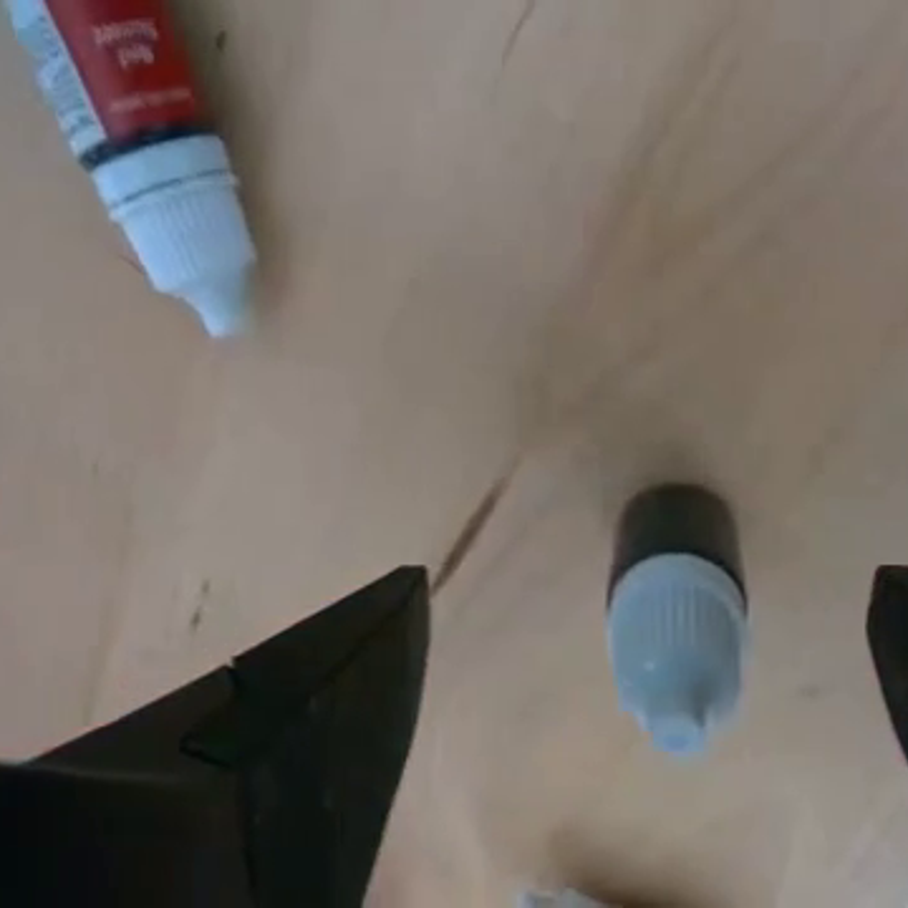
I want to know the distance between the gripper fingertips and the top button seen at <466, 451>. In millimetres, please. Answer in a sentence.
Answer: I can't see the top button here.
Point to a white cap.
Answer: <674, 614>
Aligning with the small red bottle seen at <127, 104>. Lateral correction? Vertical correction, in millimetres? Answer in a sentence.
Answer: The move is 62 mm to the left and 63 mm up.
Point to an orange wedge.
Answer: There isn't an orange wedge in this view.
